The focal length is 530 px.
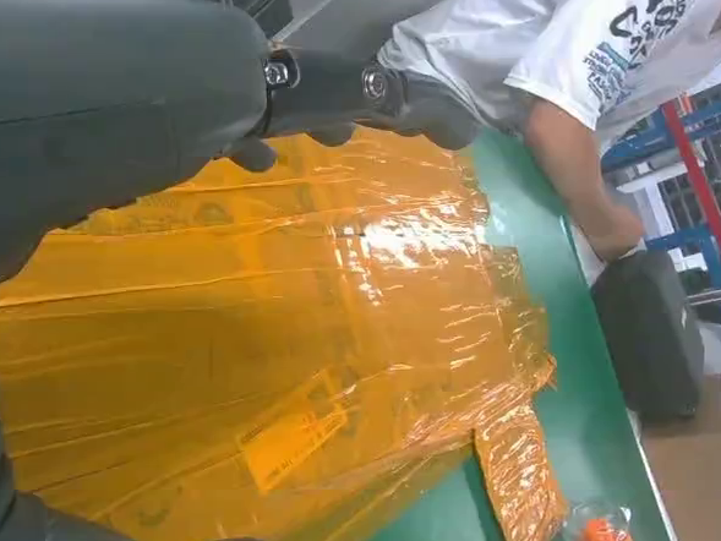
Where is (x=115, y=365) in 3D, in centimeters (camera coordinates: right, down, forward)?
(-10.4, 4.0, 22.0)

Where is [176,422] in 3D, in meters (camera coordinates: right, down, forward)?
(-0.082, 0.068, 0.233)

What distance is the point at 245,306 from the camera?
0.285 metres

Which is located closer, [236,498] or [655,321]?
[236,498]

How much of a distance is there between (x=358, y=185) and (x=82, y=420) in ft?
0.856

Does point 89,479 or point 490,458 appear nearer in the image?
point 89,479

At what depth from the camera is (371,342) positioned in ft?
1.178

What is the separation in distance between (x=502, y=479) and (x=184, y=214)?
336mm

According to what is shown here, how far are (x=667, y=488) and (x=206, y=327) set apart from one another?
77.5 centimetres

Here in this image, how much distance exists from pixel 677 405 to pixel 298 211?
0.685 m

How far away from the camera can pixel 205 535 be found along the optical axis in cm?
22.8

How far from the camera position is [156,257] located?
0.251 metres

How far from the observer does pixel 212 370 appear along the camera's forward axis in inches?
10.07

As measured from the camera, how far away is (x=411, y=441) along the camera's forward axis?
360 millimetres

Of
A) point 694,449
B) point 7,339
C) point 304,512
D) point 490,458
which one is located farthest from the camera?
point 694,449

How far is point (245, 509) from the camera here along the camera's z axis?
24.7cm

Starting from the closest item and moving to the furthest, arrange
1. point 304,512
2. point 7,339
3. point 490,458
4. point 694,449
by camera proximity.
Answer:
point 7,339
point 304,512
point 490,458
point 694,449

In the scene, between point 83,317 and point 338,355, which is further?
point 338,355

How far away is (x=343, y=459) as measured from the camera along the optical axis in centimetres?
30.5

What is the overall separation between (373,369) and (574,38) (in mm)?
591

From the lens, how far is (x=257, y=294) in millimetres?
293

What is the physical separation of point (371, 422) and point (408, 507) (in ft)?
0.206

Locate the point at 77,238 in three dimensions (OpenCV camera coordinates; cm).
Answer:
(-12.2, -1.4, 22.4)
